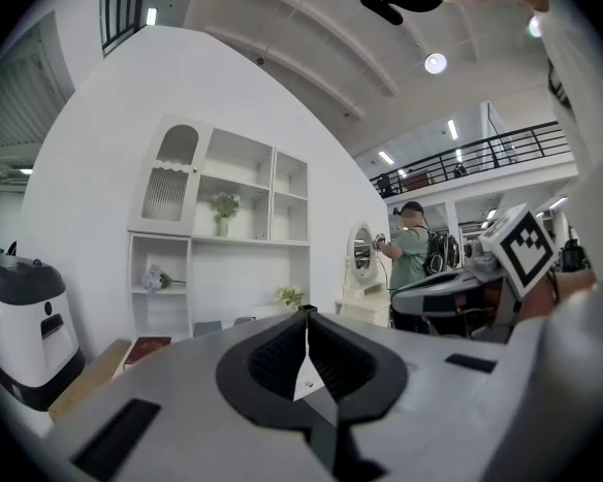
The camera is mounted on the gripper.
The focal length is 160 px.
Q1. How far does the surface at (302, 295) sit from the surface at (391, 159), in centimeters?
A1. 603.6

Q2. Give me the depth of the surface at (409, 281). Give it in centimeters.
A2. 121.8

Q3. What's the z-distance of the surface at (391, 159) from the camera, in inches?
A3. 187.6

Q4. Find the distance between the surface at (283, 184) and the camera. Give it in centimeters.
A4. 125.0

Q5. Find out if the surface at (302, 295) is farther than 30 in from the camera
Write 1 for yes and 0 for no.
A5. 1

